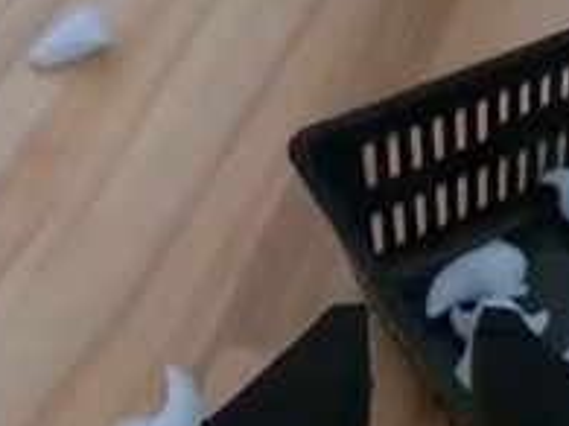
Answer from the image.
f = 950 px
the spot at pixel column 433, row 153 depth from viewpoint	25.6 centimetres
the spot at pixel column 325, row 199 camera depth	22.3 centimetres
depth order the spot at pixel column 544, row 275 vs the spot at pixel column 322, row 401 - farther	the spot at pixel column 544, row 275
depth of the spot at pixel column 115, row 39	35.3 centimetres
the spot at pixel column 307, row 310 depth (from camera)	26.7 centimetres
